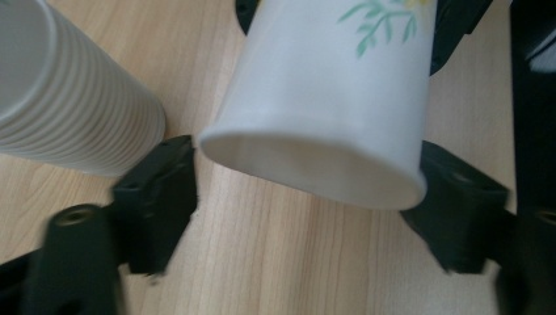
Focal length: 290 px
How much is the distance from the point at (539, 162) to the point at (185, 57)? Answer in mm.
269mm.
what depth is the point at (539, 162) at
Answer in mm.
196mm.
What is the distance between the point at (315, 292) and the point at (479, 164), measured point to point? Answer in mm.
137mm.
I'm checking: the point at (160, 20) further than 400mm from the camera?
Nope.
In the actual world, the point at (160, 20) is how far from the point at (378, 264)? Answer in mm.
248mm.
What is the depth value of the point at (378, 264)? Answer in mm.
180mm.
Need depth of the point at (434, 155) from the camera. Answer in mm.
85mm.
